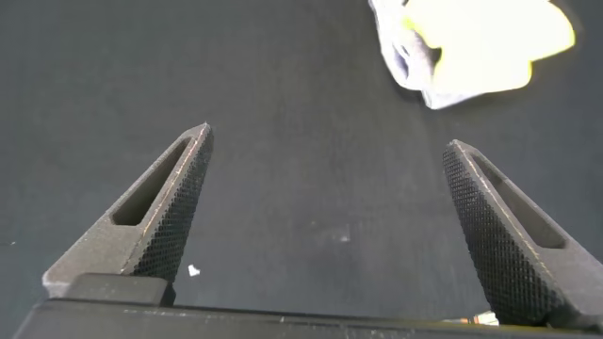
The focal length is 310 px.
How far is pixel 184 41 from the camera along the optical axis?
40.3 centimetres

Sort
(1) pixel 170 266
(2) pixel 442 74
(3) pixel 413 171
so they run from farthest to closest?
(3) pixel 413 171 > (2) pixel 442 74 > (1) pixel 170 266

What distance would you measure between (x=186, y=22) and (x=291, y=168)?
9.49 inches

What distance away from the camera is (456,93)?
1.324ft

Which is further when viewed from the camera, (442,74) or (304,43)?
(304,43)

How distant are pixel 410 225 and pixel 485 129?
0.594 feet

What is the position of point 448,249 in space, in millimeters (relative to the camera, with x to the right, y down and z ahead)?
(208, 110, 411)

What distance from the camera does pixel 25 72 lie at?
38.4 centimetres

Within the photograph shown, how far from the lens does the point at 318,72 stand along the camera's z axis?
418mm

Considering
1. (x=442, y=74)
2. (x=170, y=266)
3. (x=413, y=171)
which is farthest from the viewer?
(x=413, y=171)

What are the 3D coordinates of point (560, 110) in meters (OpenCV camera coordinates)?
(0.396, -0.086, 0.451)

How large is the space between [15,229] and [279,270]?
1.065 feet

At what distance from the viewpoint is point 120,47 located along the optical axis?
395 mm

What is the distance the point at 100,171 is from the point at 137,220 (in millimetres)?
361

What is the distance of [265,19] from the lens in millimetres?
415

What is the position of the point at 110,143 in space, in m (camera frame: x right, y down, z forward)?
(-0.236, -0.031, 0.385)

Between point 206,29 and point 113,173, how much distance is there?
22.4cm

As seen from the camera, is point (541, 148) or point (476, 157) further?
point (541, 148)

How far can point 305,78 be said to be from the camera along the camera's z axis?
0.415 m

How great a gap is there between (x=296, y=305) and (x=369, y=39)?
1.228ft

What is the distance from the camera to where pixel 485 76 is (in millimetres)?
358

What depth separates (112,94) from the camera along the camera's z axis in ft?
1.281
